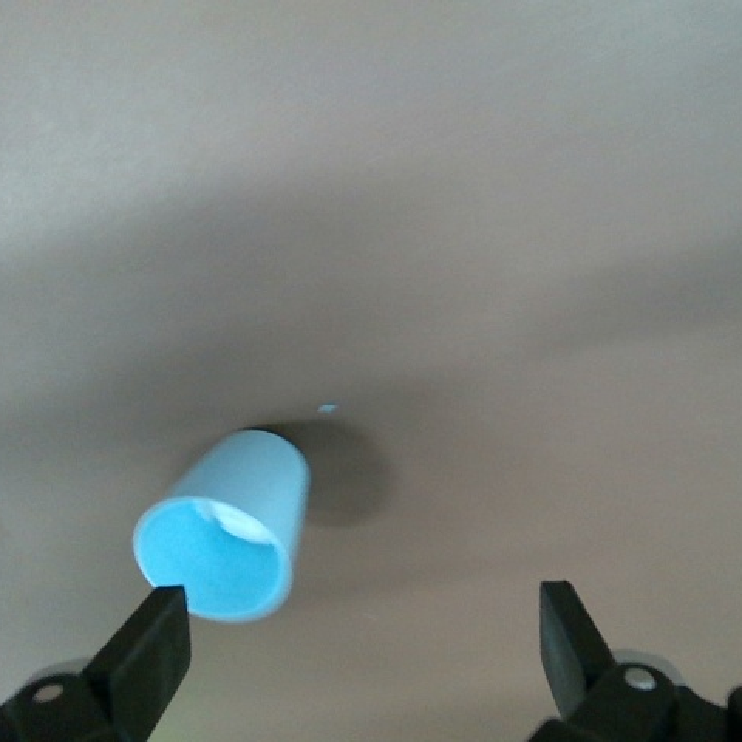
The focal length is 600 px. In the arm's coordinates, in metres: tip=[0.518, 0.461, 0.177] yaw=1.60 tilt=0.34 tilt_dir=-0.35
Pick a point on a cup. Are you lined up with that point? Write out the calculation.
Cup: pixel (218, 543)
Where the gripper would land: (425, 350)
Error right in the image ≈ -0.104 m
Error up in the image ≈ -0.088 m
Image right, in the arm's axes = (cos(yaw), sin(yaw)) = (cos(1.60), sin(1.60)) = (-0.029, 1.000)
Image up, in the arm's axes = (-sin(yaw), cos(yaw)) = (-1.000, -0.029)
Move = error right · image right + error up · image up = -0.104 · (-0.029, 1.000) + (-0.088) · (-1.000, -0.029) = (0.091, -0.101) m
Goal = tip + move = (0.518, 0.461) + (0.091, -0.101) = (0.609, 0.360) m
Length of the move = √(0.091² + (-0.101)²) = 0.136 m
Lined up (within 0.02 m)? 0.136 ≥ 0.02, so no
